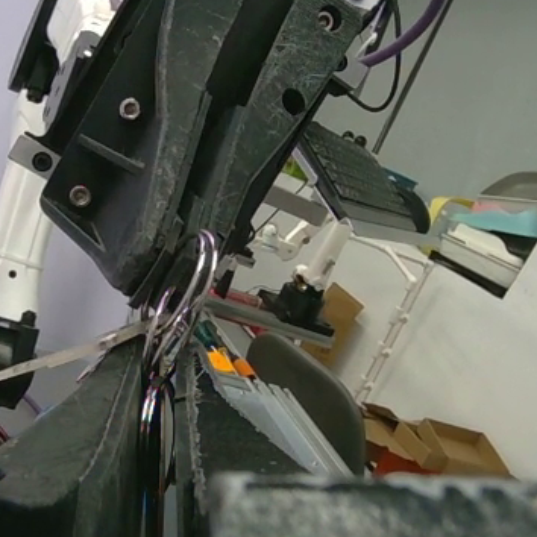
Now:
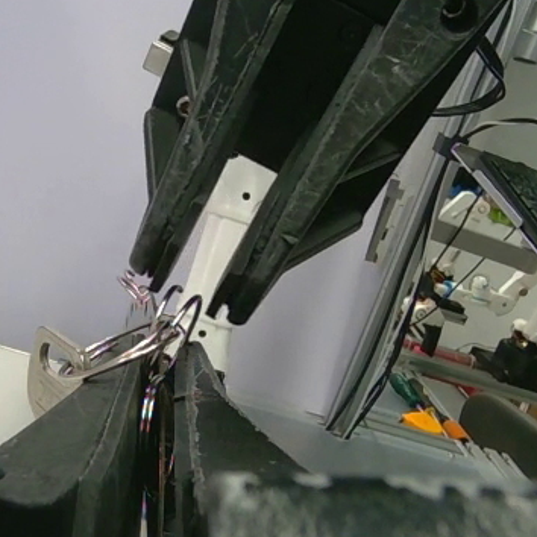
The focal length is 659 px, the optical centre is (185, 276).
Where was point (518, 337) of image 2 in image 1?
[299, 281]
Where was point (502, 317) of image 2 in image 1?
[287, 263]
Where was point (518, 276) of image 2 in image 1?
[302, 226]
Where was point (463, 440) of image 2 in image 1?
[251, 377]
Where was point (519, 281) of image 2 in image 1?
[303, 230]
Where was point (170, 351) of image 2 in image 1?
moved
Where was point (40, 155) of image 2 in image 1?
out of view
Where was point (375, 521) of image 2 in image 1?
on the gripper
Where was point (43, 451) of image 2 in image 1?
on the gripper
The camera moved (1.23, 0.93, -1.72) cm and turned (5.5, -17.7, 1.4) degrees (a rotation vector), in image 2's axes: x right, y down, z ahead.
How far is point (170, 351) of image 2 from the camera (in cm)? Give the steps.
In image 1: it moved, so can't triangulate
Depth by eye: about 13.7 cm
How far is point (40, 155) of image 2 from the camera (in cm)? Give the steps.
In image 1: out of view, so can't triangulate
Depth by eye: about 83.8 cm
